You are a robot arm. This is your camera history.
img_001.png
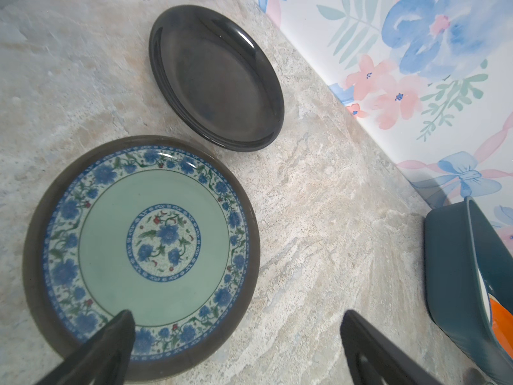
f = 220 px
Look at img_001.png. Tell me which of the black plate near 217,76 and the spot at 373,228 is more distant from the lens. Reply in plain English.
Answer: The spot at 373,228 is further away.
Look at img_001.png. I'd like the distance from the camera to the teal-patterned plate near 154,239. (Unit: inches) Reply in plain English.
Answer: Looks like 6.1 inches.
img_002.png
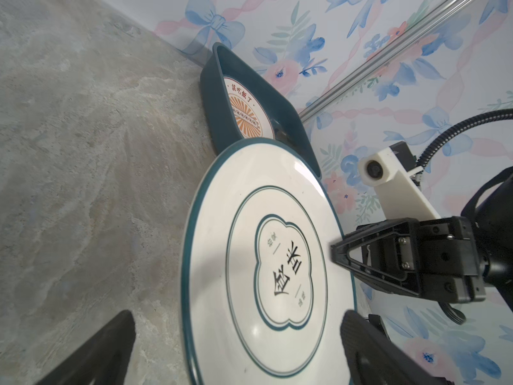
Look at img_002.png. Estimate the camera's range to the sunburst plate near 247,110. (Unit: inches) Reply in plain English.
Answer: Roughly 19.9 inches.
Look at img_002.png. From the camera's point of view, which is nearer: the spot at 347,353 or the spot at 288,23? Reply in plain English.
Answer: The spot at 347,353 is closest.
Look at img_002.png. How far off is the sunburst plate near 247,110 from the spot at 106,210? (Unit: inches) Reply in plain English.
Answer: It's about 14.9 inches.
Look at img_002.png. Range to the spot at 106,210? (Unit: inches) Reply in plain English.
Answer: It's roughly 8.4 inches from the lens.
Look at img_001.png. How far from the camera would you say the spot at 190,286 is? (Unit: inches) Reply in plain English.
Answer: Roughly 6.4 inches.
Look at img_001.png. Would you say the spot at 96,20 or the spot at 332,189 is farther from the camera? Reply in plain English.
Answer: Probably the spot at 332,189.
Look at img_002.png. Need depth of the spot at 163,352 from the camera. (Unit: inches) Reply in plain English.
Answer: 8.0 inches or so.
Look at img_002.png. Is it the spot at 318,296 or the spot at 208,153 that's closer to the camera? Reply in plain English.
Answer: That would be the spot at 318,296.
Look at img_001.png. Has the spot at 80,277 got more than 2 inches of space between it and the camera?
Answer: Yes.
